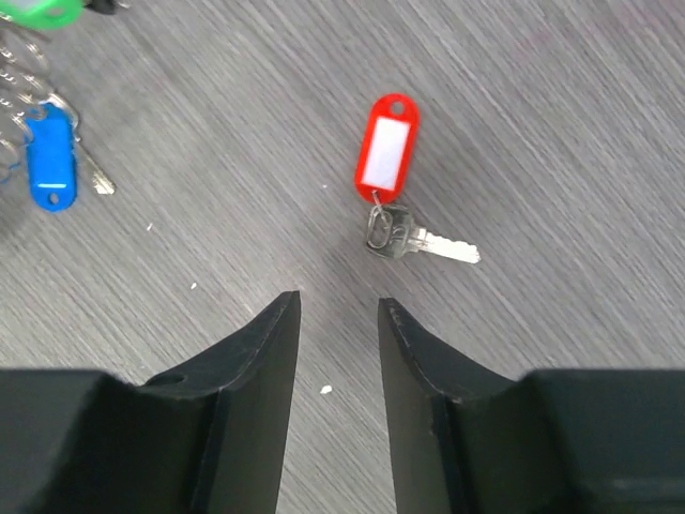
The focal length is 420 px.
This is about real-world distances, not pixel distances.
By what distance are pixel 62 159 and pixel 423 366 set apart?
0.639ft

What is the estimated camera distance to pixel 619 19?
0.175m

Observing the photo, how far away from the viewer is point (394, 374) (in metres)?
0.099

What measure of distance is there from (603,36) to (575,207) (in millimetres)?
72

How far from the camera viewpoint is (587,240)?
7.32 inches

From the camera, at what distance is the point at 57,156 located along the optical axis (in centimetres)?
19.2

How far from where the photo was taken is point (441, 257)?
0.191 m

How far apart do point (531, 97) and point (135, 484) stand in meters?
0.196

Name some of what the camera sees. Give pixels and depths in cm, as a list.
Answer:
- red-tagged silver key (385, 161): 18.4 cm

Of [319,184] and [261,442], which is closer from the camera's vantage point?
[261,442]

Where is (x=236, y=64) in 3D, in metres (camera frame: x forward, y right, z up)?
(0.186, -0.048, 0.086)

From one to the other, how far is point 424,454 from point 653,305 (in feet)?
0.581

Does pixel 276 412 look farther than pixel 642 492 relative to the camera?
Yes

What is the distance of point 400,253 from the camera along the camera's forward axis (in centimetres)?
19.1

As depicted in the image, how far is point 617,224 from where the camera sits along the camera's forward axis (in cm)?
18.4

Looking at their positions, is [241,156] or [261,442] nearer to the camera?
[261,442]

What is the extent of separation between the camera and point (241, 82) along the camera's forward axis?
0.614 ft

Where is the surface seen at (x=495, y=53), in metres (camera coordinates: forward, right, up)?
(0.180, 0.065, 0.088)
